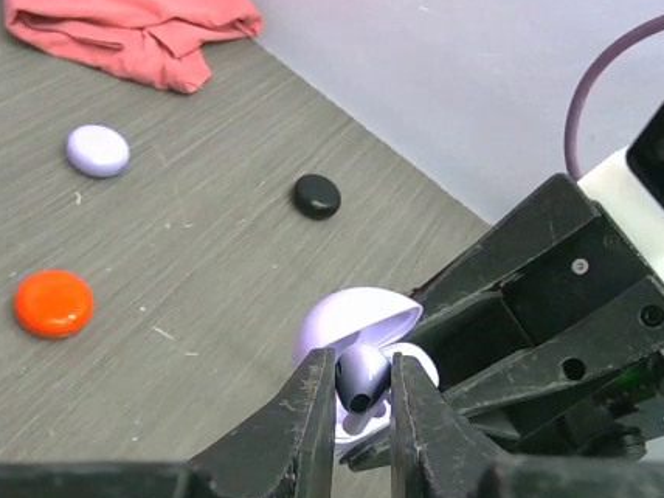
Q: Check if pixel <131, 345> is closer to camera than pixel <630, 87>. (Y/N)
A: Y
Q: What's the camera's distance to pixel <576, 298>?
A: 22 cm
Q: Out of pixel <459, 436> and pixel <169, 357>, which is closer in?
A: pixel <459, 436>
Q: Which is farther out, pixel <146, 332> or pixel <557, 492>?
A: pixel <146, 332>
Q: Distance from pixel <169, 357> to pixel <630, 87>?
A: 52 cm
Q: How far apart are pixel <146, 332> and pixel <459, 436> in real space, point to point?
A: 40 cm
